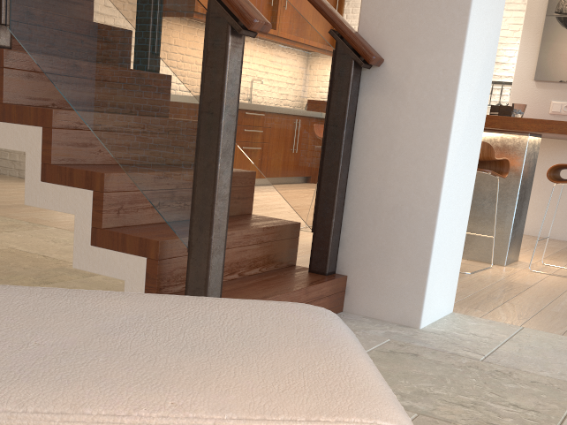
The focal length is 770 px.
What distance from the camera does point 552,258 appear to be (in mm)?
5672

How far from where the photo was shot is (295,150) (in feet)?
10.9

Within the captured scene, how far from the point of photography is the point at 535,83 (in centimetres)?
697

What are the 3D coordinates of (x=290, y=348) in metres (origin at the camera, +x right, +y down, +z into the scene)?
(0.01, 0.16, 0.90)

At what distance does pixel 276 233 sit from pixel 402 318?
626 mm

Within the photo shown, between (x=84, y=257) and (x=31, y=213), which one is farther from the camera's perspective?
(x=31, y=213)

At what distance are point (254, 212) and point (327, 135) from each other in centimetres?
341

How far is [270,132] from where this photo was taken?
11.1 ft

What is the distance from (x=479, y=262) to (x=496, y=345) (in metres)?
2.12

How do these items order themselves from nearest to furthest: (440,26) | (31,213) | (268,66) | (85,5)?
1. (85,5)
2. (440,26)
3. (268,66)
4. (31,213)

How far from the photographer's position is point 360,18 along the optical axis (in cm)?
322

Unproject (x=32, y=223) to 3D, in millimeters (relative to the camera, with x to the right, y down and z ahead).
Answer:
(-1575, 65, 4794)

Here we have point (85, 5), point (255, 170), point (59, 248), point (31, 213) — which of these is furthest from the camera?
point (255, 170)

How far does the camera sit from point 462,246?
137 inches

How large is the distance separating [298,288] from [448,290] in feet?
2.70

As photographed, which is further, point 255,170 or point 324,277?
point 255,170

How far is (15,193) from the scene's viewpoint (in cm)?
620

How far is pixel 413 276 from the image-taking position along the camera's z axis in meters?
3.15

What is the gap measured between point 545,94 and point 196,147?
521 cm

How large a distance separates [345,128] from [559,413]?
1.41 m

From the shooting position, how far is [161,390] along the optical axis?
76 centimetres

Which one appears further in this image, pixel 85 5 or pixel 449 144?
pixel 449 144

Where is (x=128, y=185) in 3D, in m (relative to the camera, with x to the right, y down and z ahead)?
(-0.55, -0.09, 2.73)
